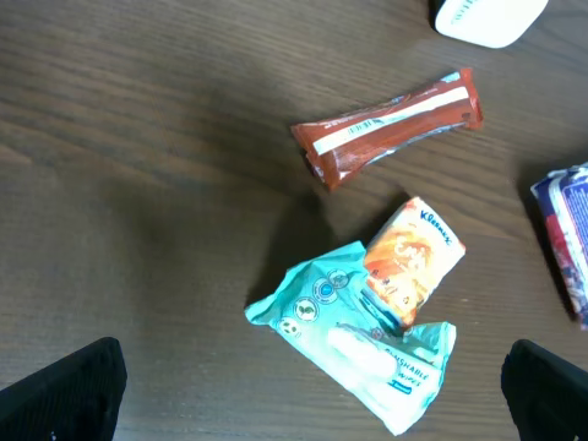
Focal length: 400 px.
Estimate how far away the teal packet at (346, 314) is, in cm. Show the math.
Physical span ~ 10.7 cm
Opposite edges: (289, 269), (440, 388)
Span in the image = sqrt((440 - 289)**2 + (388 - 269)**2) = 192 px
Distance = focal length * physical span / span in the image = 400 * 10.7 / 192 = 22.3 cm
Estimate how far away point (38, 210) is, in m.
0.219
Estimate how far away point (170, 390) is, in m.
0.216
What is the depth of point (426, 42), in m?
0.349
